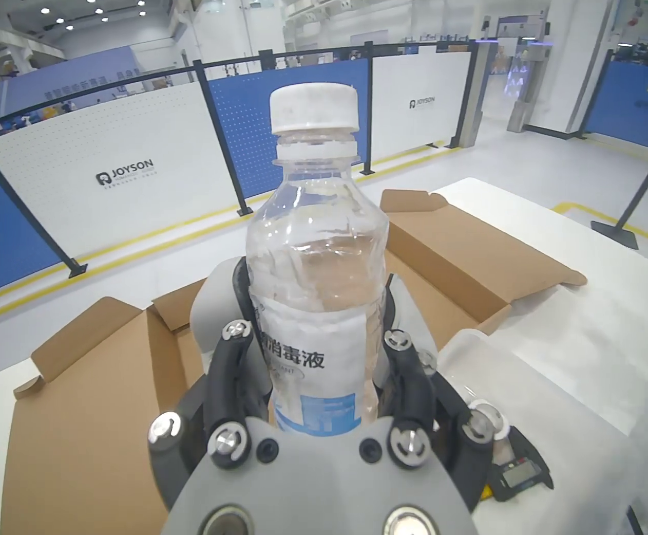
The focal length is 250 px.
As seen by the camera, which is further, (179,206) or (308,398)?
(179,206)

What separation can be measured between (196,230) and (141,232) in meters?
0.47

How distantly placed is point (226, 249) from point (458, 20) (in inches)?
174.94

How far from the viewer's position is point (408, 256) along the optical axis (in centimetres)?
50.1

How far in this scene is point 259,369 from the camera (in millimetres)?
95

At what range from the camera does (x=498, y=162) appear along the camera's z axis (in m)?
2.73

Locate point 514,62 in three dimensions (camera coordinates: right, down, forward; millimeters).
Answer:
(2671, -2888, 3287)

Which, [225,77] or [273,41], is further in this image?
[273,41]

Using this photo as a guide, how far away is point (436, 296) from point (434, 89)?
316.9cm

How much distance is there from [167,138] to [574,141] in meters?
4.88

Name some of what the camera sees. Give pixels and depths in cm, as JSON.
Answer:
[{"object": "bottle", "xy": [314, 226], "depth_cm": 9.2}, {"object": "caliper", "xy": [518, 473], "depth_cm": 24.1}]

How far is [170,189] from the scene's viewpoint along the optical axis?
2036mm

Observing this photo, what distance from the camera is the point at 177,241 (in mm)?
2097

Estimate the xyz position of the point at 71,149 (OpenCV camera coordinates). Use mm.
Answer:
(-1733, -817, 1554)

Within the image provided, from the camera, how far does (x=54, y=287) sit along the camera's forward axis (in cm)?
177.3

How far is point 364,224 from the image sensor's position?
0.10 meters

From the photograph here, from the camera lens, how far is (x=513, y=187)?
7.469ft

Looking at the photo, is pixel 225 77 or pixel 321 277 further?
pixel 225 77
